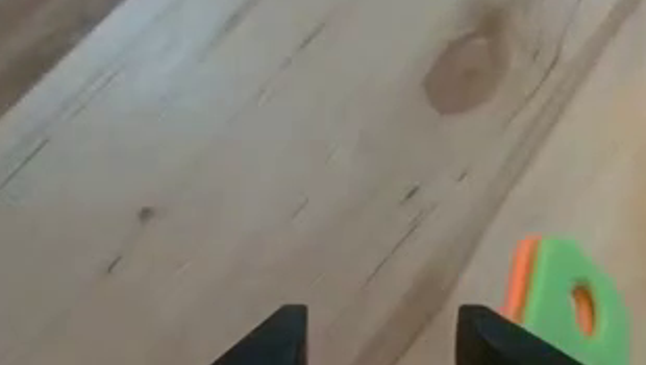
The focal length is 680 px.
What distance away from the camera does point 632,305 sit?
0.645 feet

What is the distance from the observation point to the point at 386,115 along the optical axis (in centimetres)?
15.8

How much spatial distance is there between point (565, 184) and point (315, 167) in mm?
76

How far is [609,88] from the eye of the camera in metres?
0.192

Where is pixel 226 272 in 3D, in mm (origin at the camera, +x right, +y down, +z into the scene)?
(-20, 19, 140)

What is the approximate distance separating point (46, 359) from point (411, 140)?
9.2cm

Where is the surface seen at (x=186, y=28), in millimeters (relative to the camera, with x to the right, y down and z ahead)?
(-27, -31, 137)

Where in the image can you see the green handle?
(553, 299)

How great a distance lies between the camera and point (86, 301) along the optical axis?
0.419ft

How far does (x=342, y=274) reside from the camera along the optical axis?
0.501 feet

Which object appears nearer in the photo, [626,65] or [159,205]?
[159,205]

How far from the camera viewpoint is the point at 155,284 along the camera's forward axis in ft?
0.439

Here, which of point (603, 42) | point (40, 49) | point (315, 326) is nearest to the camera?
point (40, 49)

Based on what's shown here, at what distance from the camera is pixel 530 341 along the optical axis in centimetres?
8.9

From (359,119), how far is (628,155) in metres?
0.090

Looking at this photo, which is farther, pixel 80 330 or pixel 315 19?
pixel 315 19

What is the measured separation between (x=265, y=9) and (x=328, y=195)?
42mm

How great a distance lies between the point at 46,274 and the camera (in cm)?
12.5
